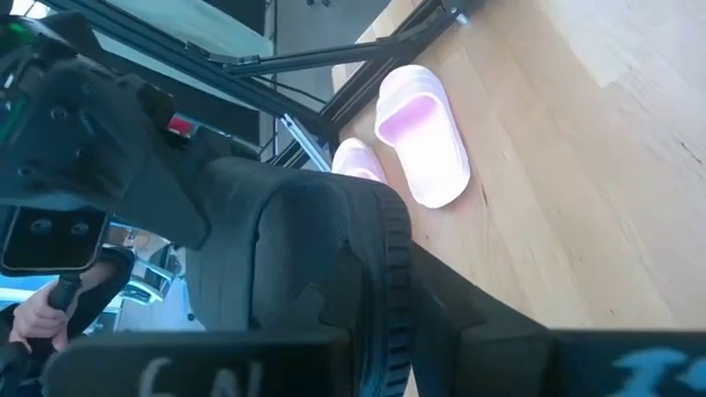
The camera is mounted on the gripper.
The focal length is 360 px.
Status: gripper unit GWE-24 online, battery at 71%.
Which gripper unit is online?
The gripper unit online is GWE-24.
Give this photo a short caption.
Robot gripper near pink slippers
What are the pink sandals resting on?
A light wooden floor
Estimate the camera's range to the slide at 432,152. Roughly is fine.
0.47 meters.
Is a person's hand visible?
Yes, a hand is visible at the lower left.
